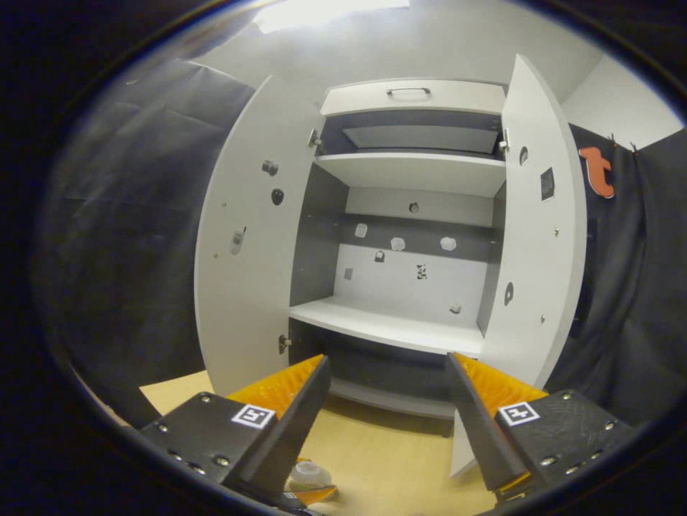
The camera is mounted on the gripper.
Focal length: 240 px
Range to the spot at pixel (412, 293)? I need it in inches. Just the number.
28.6
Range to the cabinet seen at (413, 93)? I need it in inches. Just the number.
17.4
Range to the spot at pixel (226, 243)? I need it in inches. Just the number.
14.1
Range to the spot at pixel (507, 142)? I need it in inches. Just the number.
13.1
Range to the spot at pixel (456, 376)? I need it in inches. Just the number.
4.2
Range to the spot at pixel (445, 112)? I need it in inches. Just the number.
16.7
